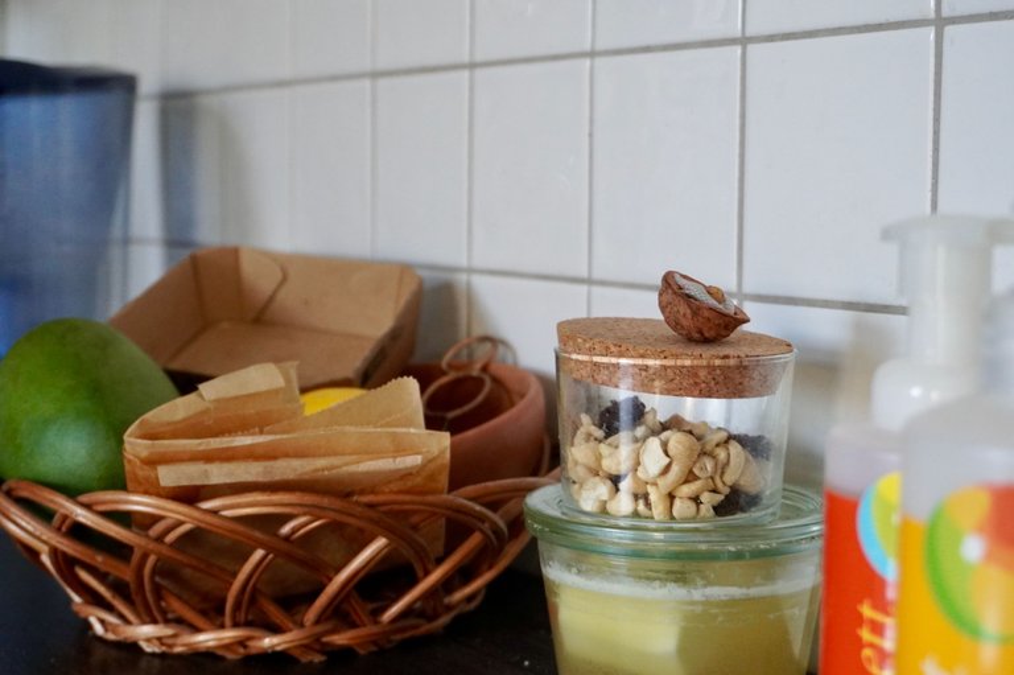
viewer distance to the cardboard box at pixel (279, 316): 948mm
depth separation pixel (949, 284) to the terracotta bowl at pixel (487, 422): 275mm
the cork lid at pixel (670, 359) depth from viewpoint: 656mm
